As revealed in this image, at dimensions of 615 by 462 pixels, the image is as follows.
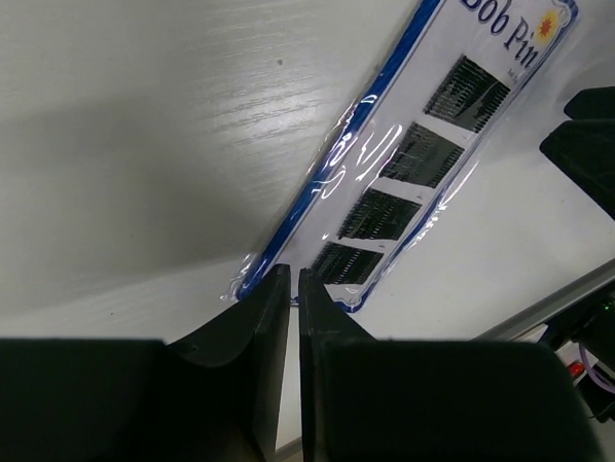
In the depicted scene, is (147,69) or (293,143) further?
(293,143)

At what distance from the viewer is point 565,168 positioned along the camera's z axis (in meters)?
0.139

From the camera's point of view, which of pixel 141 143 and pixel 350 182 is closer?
pixel 141 143

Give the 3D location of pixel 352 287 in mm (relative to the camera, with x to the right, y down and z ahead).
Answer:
(22, 28, 202)

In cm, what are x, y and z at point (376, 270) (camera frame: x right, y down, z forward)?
(3.5, 2.0, 20.4)

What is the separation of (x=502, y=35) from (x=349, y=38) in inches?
2.76

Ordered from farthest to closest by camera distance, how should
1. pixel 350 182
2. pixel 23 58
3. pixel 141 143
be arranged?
pixel 350 182 → pixel 141 143 → pixel 23 58

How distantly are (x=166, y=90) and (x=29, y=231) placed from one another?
0.052 metres

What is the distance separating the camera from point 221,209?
0.134 metres

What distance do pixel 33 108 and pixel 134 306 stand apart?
0.072m

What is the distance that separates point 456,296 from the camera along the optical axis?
0.902 feet

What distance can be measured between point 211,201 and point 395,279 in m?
0.124

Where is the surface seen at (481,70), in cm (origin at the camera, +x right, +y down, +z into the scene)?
(6.8, -6.3, 15.7)

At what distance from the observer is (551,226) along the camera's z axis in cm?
28.8

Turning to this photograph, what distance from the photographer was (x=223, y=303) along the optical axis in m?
0.161

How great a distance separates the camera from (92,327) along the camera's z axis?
0.136 metres

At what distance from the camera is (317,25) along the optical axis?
113 mm

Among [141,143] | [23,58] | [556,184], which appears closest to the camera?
[23,58]

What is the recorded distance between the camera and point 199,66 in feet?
0.340

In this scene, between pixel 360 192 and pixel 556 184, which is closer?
pixel 360 192

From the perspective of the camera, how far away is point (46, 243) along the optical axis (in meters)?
0.111

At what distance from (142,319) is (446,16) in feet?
0.486

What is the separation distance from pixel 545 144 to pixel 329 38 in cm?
8.5
